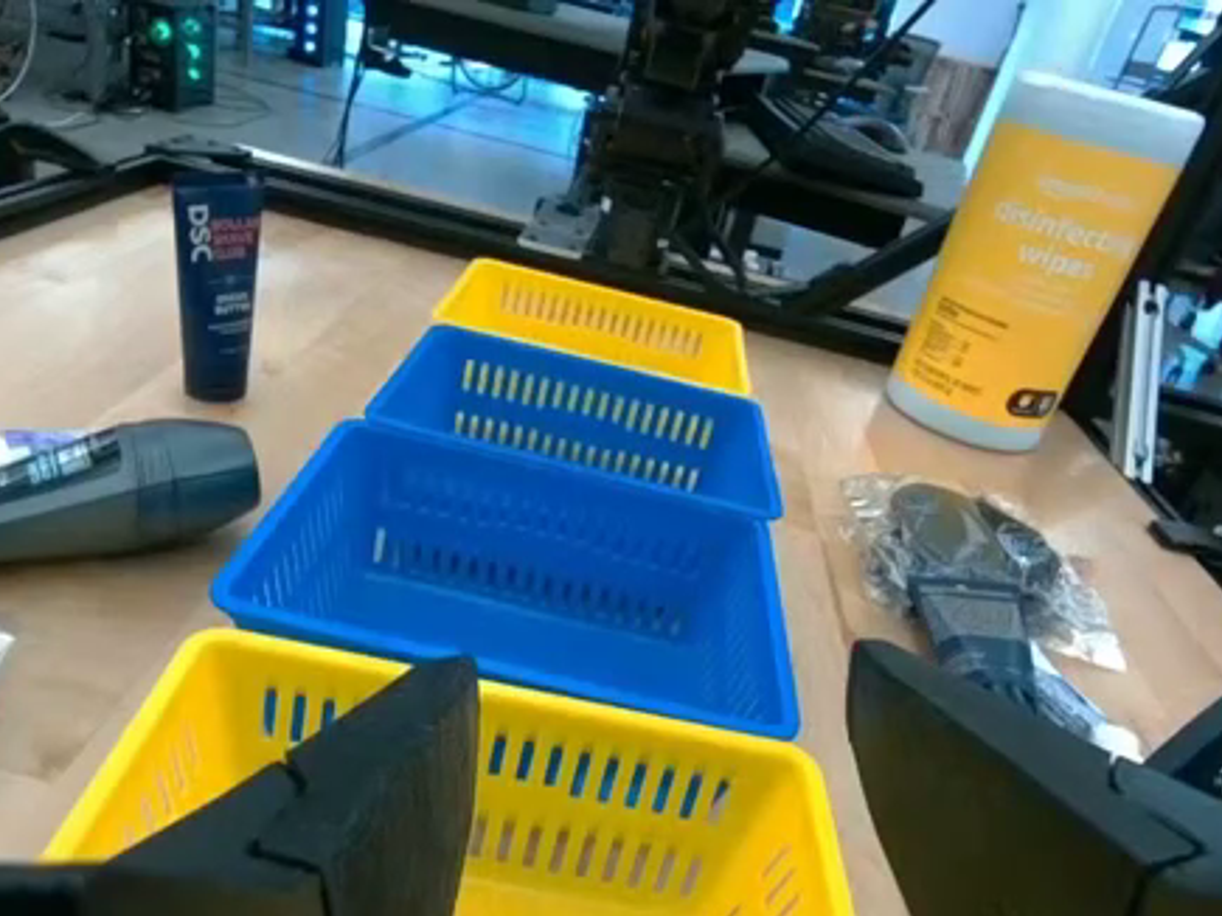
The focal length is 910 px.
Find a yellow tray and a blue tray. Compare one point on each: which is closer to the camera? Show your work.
Yellow tray: pixel (653, 886), depth ≈ 22.6 cm
Blue tray: pixel (439, 546), depth ≈ 32.7 cm
Depths: 22.6 < 32.7
Answer: yellow tray
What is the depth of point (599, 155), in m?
0.66
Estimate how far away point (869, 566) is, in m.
0.42
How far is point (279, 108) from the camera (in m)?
4.55
